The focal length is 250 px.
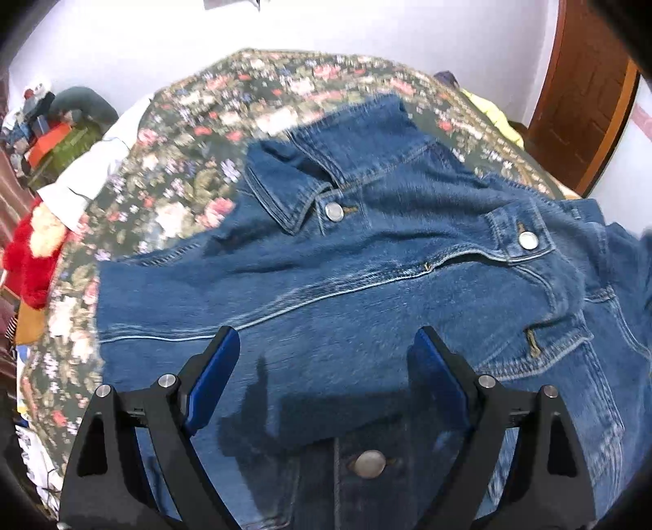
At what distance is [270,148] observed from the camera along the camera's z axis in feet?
0.750

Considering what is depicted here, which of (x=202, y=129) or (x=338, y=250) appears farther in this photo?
(x=202, y=129)

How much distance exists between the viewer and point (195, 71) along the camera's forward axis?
2.982 ft

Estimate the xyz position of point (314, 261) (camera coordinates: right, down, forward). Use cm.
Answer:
(-1.0, -0.1, 20.0)

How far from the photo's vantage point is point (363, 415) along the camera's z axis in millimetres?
126

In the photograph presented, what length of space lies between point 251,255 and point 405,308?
0.138m

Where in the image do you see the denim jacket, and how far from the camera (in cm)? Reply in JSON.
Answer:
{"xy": [367, 265], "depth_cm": 17.9}

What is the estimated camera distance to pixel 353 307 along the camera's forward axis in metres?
0.166

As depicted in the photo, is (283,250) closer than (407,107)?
Yes

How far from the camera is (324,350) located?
0.501 feet

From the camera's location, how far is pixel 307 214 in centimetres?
22.2

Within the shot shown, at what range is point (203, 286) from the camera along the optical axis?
20.9 centimetres

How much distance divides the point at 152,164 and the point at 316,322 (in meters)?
0.335

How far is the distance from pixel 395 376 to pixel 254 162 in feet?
0.718

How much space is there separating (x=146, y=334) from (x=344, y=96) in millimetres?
351

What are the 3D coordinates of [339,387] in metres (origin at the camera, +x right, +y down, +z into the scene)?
(0.007, 0.074, 0.136)

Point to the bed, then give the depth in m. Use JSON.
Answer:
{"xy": [196, 122], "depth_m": 0.373}

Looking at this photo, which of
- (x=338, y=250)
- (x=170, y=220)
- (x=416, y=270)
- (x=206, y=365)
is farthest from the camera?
(x=170, y=220)

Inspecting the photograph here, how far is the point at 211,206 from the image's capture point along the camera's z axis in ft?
0.891
